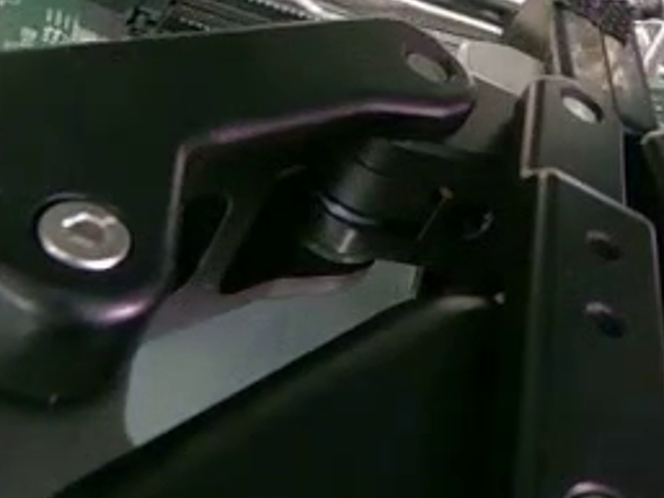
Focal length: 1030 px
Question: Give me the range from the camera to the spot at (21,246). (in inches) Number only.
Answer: 2.9

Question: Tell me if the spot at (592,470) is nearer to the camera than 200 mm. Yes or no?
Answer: yes

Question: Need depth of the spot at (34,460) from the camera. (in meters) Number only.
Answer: 0.074

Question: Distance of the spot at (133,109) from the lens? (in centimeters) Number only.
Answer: 8.9

